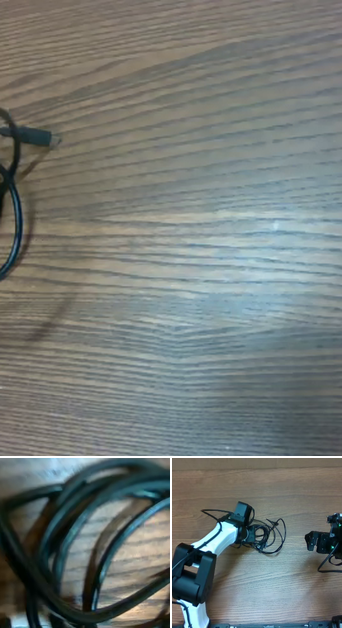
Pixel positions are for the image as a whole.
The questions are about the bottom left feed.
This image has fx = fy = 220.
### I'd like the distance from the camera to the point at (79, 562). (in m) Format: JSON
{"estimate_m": 0.102}

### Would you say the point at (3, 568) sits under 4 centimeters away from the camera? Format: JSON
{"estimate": false}

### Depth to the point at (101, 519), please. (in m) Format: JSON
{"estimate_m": 0.103}

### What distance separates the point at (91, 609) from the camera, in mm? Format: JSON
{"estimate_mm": 101}

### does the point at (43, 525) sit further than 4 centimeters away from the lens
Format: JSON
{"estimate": true}

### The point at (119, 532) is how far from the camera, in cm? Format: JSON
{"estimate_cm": 10.2}

